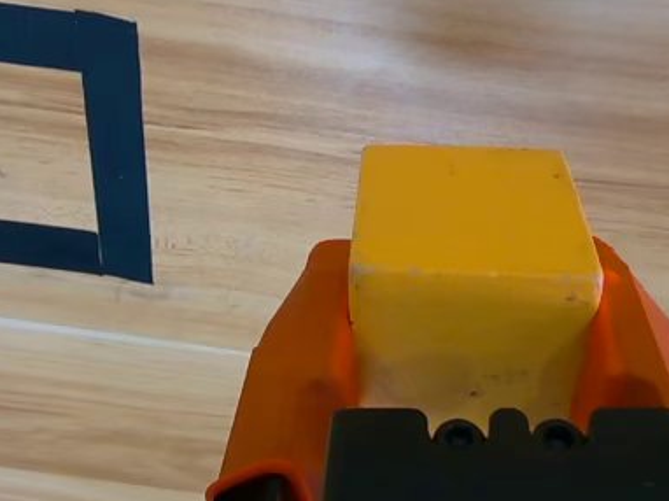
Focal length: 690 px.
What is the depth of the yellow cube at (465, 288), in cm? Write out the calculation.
Real size ≈ 4.4 cm
Edges: (348, 285), (602, 293)
Apparent size = √((602 - 348)² + (293 - 285)²) = 254 px
Distance = focal length · real size / apparent size = 690 · 4.4 / 254 = 12.0 cm
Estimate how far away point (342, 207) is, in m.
0.247
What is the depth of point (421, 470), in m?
0.077
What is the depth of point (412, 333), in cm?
12.4
